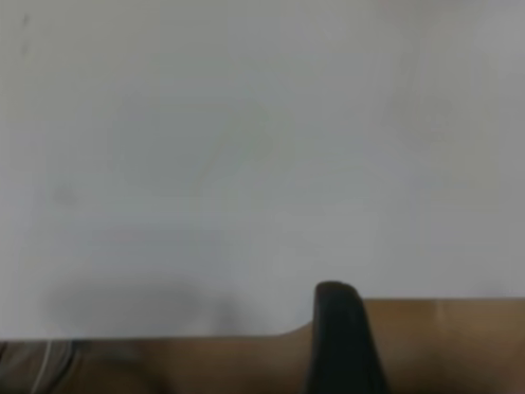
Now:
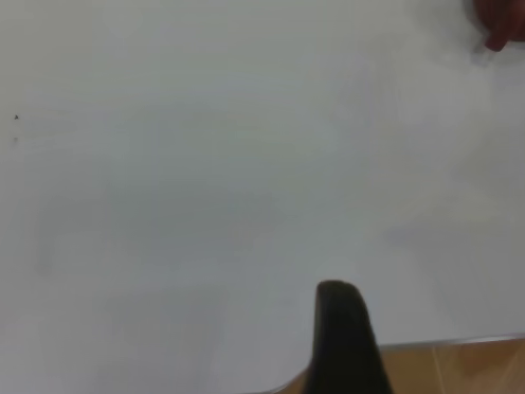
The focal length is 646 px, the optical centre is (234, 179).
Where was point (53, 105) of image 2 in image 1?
[64, 4]
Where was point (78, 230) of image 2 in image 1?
[93, 155]
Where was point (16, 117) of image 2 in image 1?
[23, 16]
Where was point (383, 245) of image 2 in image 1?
[415, 194]
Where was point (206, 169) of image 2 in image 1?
[233, 95]
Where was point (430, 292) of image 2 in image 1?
[457, 248]
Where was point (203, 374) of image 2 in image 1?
[217, 315]
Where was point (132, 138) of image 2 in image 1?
[153, 51]
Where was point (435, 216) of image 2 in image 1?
[476, 165]
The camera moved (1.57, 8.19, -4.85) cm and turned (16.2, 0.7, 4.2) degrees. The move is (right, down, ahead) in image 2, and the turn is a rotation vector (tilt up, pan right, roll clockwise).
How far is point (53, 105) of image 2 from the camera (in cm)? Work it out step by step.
Same point in image 1: (64, 4)
Lens distortion: small
Corrected for the turn = (64, 4) rotated by (-16.2, -0.7, -4.2) degrees = (56, 203)
Parallax in y = 203 - 105 = 98 px
Pixels from centre = 203 - 179 = 24 px
Depth = (focal length * move down - pixels from centre * move ahead) / parallax = (646 * 8.19 - 24 * (-4.85)) / 98 = (5290.74 - (-116.4)) / 98 = 5407.14 / 98 = 55.2 cm
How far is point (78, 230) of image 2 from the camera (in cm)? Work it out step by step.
Same point in image 1: (93, 155)
Lens distortion: small
Corrected for the turn = (93, 155) rotated by (-16.2, -0.7, -4.2) degrees = (85, 352)
Parallax in y = 352 - 230 = 122 px
Pixels from centre = 352 - 179 = 173 px
Depth = (focal length * move down - pixels from centre * move ahead) / parallax = (646 * 8.19 - 173 * (-4.85)) / 122 = (5290.74 - (-839.05)) / 122 = 6129.79 / 122 = 50.2 cm
